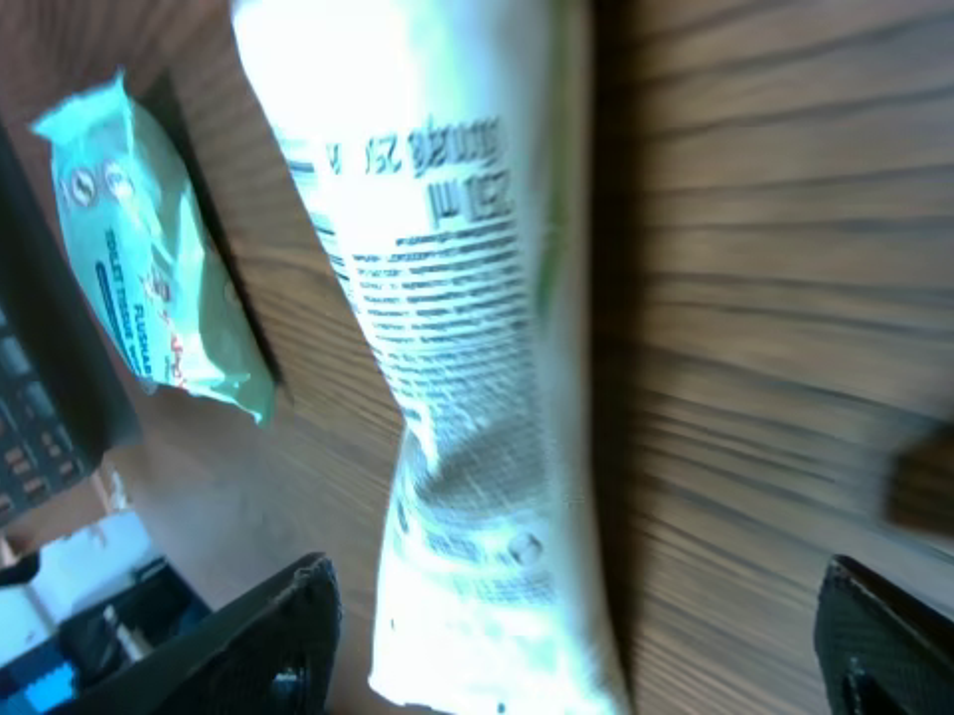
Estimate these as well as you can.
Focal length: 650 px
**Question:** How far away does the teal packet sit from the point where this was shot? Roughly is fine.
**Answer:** I'd say 227 mm.

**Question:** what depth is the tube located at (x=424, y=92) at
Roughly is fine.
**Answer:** About 86 mm from the camera.

